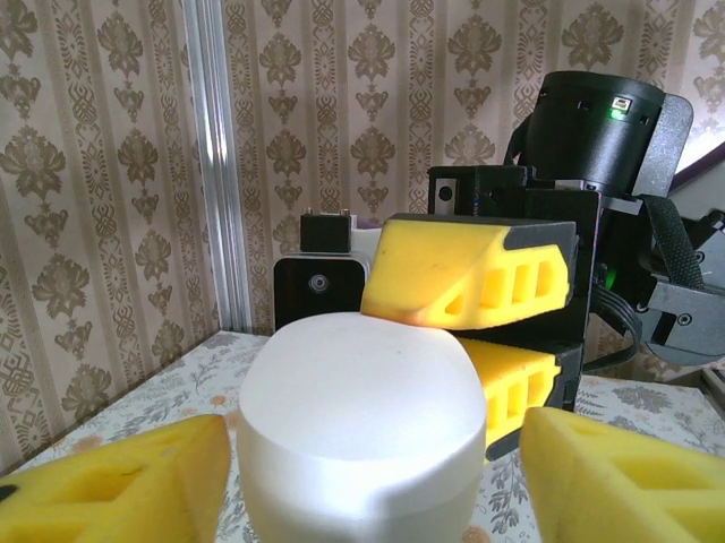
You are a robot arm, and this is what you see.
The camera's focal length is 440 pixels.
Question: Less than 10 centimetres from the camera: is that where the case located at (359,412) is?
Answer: yes

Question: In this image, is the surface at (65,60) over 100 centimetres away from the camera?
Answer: no

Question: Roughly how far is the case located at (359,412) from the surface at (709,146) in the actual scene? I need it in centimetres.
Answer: approximately 64.7 centimetres

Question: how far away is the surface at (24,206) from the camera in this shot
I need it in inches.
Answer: approximately 17.6 inches

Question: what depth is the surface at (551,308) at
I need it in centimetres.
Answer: approximately 12.9 centimetres

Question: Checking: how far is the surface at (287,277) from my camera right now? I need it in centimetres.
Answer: approximately 19.0 centimetres

